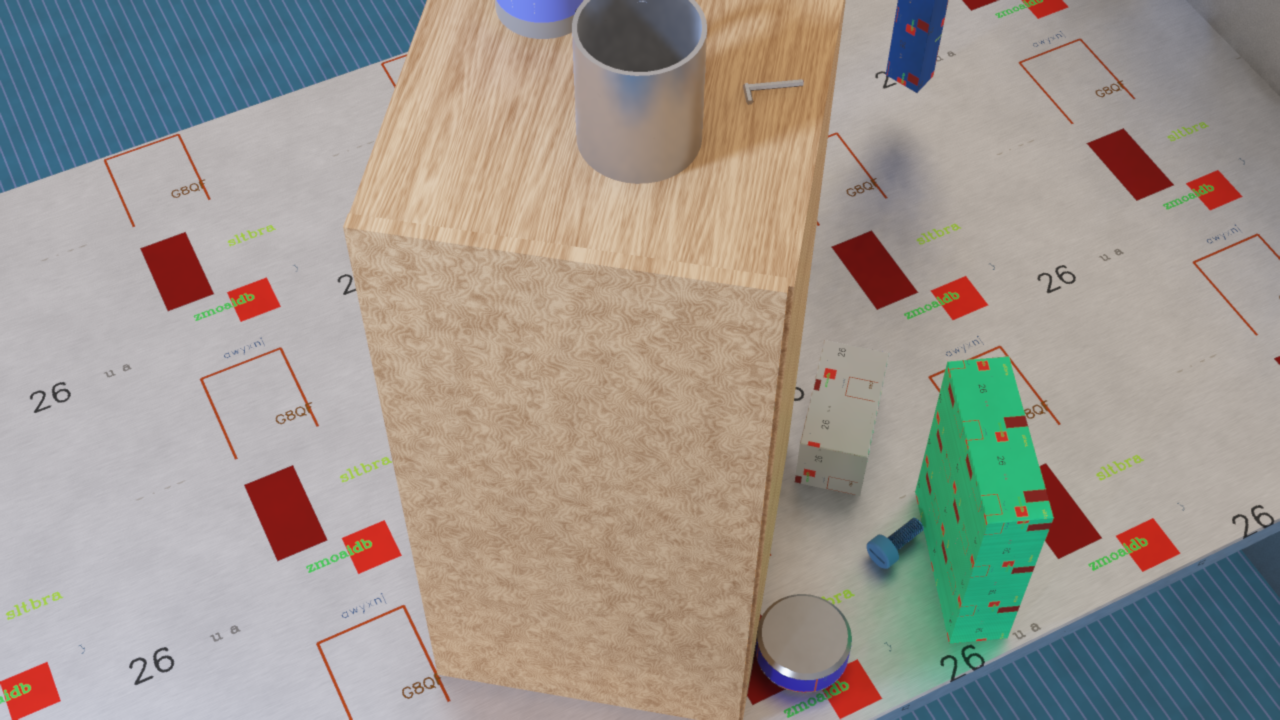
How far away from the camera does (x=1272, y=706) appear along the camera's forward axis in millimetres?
2319

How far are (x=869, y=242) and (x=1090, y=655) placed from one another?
78.2 cm

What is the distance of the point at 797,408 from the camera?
1.77m

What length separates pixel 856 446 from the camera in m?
1.66

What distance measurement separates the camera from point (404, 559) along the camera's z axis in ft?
5.49

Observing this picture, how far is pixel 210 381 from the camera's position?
1.79m

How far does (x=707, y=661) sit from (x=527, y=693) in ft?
0.66

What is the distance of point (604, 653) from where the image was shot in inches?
59.23

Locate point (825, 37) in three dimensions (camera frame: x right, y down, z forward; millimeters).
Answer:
(124, -215, 1183)

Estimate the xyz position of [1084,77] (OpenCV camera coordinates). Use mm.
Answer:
(509, -324, 2035)

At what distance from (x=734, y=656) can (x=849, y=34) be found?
89.0 cm

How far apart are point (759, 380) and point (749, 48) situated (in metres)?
0.22

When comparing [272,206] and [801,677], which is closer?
[801,677]

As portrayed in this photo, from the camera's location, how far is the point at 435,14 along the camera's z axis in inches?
47.04

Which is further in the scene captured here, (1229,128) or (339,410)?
(1229,128)

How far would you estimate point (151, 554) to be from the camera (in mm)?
1675

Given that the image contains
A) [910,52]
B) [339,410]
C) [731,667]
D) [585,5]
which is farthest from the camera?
[910,52]
